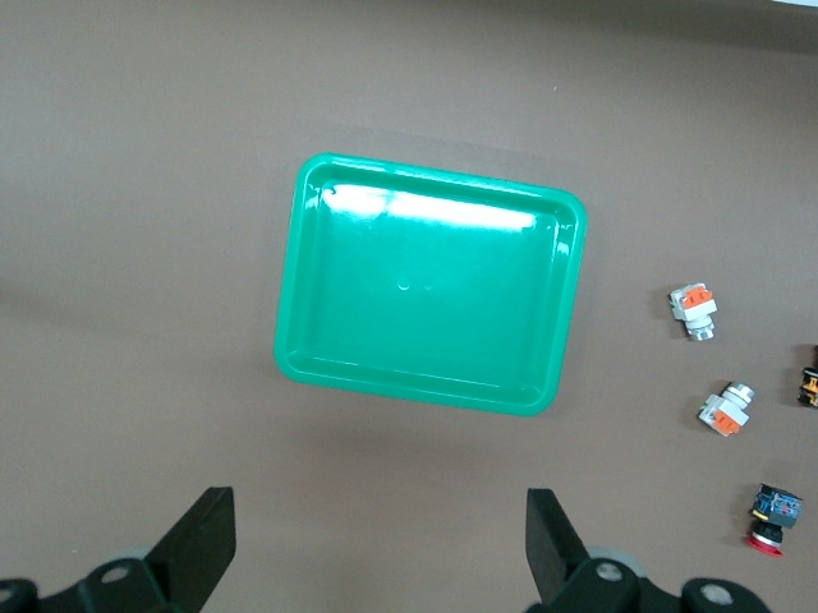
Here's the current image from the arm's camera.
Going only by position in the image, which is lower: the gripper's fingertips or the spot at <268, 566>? the spot at <268, 566>
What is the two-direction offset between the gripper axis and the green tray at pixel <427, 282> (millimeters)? right by 27 / up by 59
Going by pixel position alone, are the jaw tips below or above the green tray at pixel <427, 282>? below
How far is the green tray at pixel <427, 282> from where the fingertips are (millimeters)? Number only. 436
